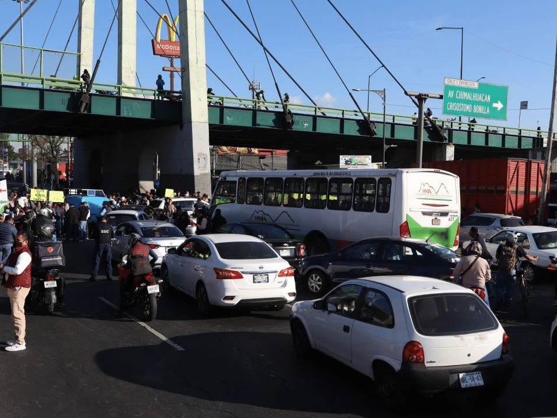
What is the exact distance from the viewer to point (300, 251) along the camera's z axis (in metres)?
16.0

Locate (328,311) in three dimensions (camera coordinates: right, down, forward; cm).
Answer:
(67, 136, 803)

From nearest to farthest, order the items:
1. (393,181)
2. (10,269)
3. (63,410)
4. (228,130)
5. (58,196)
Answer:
(63,410), (10,269), (393,181), (58,196), (228,130)

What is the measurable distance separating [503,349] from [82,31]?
40.1 meters

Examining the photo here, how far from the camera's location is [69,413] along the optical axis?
655 cm

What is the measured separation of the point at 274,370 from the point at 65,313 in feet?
17.4

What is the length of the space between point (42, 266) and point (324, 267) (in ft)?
19.5

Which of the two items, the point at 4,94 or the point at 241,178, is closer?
the point at 241,178

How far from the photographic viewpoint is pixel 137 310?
11.9 metres

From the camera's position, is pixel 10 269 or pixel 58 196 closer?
pixel 10 269

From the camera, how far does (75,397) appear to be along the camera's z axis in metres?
7.04

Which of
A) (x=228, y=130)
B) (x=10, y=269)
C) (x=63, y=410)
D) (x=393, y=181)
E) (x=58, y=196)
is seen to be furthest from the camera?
(x=228, y=130)

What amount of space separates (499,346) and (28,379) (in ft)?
19.0

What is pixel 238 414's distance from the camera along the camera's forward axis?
260 inches

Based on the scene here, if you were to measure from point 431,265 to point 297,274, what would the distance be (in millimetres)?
4370

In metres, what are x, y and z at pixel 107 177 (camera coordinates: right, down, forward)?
(-13.28, -2.45, 46.12)

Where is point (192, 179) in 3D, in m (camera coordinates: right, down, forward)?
(-4.96, -1.70, 34.69)

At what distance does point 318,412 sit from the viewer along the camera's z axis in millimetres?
6712

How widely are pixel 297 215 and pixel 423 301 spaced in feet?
44.1

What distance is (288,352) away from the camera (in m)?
9.08

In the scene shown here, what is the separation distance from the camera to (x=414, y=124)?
44.2m

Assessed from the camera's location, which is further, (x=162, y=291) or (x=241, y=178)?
(x=241, y=178)

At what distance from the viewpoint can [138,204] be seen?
3172 cm
